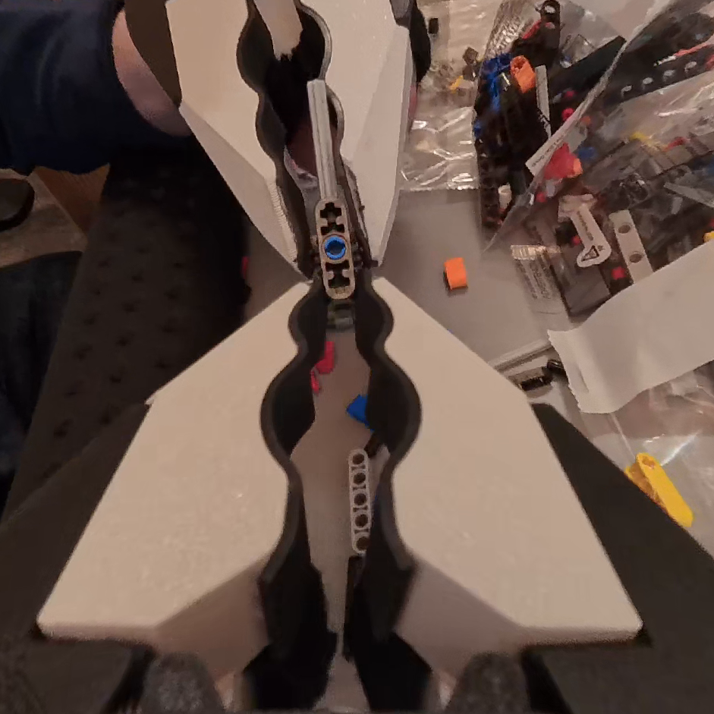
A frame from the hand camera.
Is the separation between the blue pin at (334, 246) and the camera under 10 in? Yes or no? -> yes
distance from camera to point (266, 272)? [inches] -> Close to 12.4 in.
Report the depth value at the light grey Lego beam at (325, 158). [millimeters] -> Around 152 mm.
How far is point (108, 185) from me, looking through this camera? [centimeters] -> I'd say 37.7 cm.
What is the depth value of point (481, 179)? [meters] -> Roughly 0.283 m from the viewpoint.
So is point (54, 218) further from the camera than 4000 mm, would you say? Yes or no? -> no
